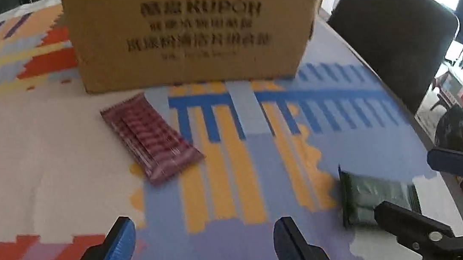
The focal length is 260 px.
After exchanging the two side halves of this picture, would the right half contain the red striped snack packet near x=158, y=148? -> yes
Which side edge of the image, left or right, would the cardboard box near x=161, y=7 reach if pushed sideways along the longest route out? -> right
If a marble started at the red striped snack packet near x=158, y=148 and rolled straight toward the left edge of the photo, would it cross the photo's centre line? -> no
